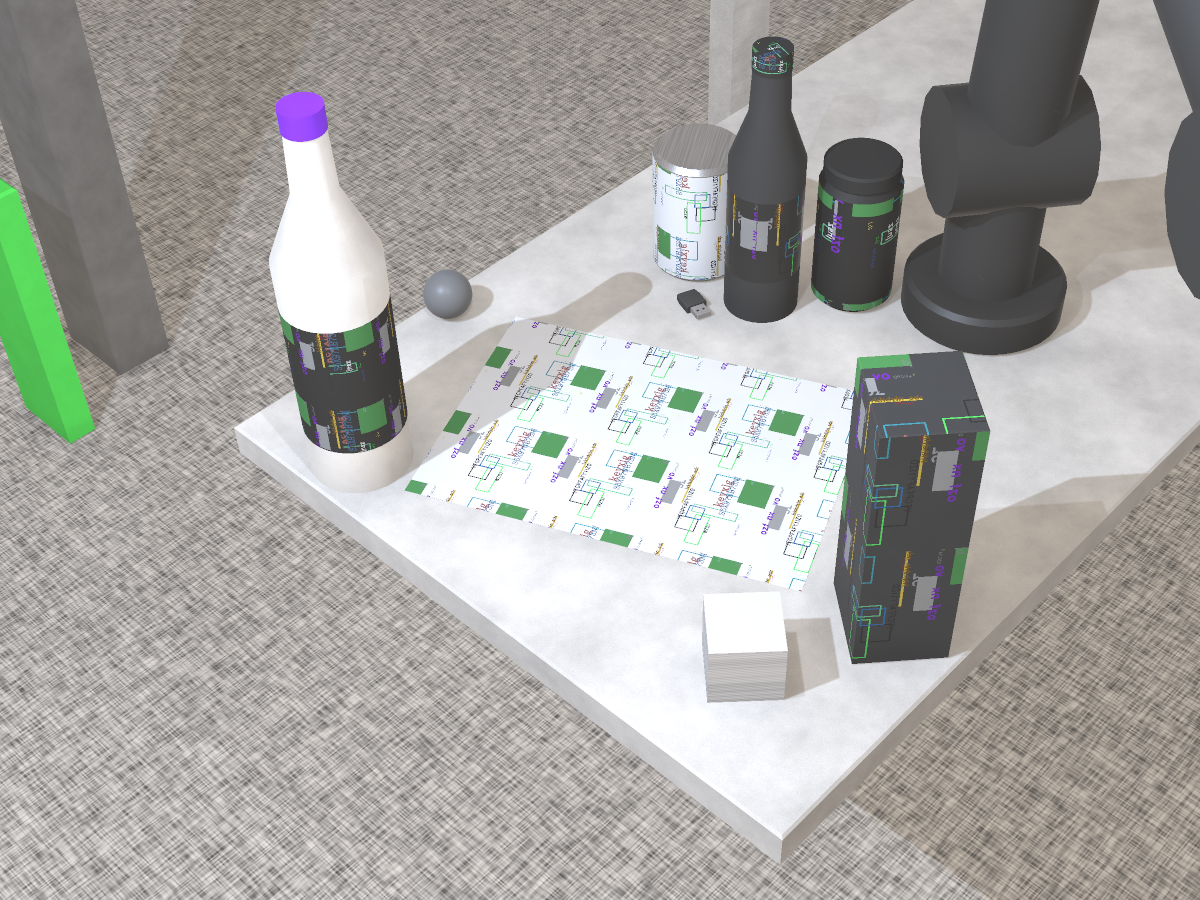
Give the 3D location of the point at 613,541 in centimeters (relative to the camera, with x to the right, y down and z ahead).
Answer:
(0.9, 6.4, 115.2)

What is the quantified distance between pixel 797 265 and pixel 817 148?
0.240m

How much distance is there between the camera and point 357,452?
3.827 feet

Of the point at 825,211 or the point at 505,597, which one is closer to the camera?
the point at 505,597

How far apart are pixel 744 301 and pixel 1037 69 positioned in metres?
0.299

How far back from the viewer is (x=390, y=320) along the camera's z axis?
1123mm

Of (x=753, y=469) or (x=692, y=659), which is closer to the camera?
(x=692, y=659)

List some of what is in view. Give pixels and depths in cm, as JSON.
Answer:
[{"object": "bottle", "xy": [765, 193], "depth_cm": 123.5}, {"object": "ball", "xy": [447, 294], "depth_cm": 130.7}]

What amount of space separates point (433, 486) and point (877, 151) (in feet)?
1.397

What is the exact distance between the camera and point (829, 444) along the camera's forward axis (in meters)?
1.217

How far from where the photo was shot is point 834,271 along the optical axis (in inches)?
51.16

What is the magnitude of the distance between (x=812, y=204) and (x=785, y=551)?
414mm

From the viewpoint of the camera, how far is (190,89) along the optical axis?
10.295ft

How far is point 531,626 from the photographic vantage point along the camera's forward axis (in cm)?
109.9

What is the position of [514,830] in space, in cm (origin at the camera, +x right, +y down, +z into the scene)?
(-10.0, 44.5, 192.8)

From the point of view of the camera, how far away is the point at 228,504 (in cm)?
232.9

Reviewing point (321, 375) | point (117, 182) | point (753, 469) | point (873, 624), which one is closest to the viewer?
point (873, 624)

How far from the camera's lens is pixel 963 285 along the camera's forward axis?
127.7 centimetres
